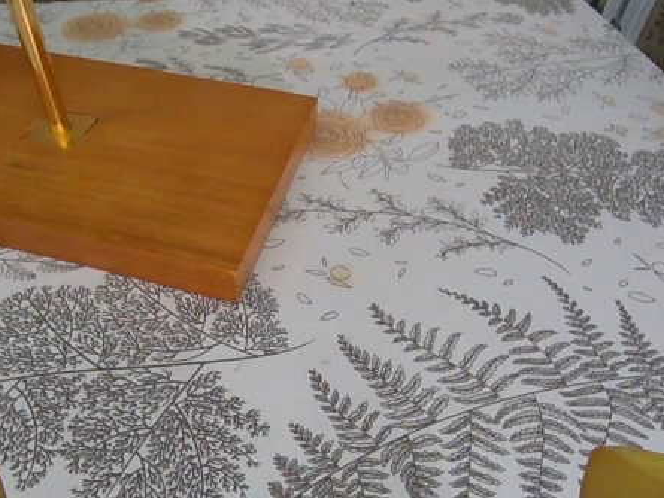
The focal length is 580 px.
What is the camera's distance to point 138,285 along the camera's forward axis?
220mm

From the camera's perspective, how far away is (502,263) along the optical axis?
243 mm

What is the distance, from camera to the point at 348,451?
0.181 m

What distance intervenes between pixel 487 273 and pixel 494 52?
18.9 centimetres

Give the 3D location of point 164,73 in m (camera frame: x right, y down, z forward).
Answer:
(-0.086, -0.090, 0.295)

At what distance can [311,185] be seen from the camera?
268 mm

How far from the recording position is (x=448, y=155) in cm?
29.2

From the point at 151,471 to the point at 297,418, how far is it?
48 mm

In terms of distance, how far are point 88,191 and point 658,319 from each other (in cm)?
22.8

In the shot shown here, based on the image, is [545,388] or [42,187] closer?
[545,388]

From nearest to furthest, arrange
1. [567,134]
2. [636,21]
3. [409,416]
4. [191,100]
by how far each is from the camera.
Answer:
[409,416]
[191,100]
[567,134]
[636,21]

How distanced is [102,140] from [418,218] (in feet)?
0.474

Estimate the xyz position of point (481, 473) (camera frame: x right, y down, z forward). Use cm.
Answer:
(4.5, 6.9, 18.0)

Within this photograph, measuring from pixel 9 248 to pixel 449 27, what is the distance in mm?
300

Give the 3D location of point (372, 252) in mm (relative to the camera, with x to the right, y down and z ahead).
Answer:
(16, 2, 242)

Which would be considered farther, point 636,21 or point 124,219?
point 636,21

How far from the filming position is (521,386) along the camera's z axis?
203 millimetres

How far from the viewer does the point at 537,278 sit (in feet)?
0.783

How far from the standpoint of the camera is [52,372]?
0.191 metres

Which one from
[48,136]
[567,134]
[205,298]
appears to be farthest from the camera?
[567,134]

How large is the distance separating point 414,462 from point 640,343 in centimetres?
10.1

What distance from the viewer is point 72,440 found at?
6.88 inches

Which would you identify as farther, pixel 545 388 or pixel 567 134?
pixel 567 134
